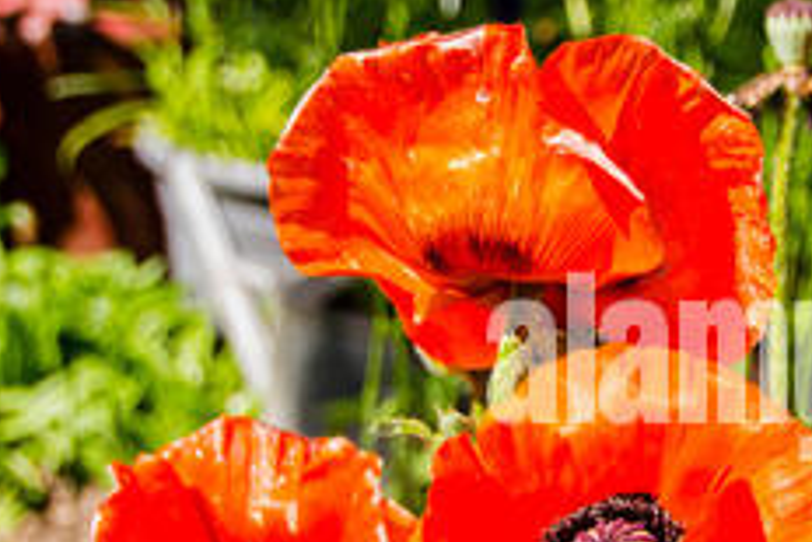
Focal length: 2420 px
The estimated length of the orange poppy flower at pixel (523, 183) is 0.121 meters.
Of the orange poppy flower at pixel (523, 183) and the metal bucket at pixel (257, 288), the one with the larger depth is the metal bucket.
